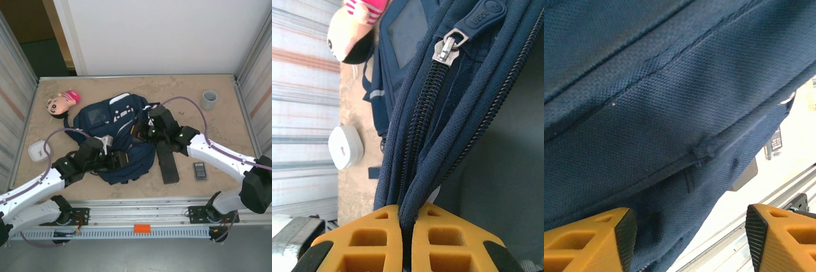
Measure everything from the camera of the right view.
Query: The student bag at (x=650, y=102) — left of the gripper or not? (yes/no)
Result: Yes.
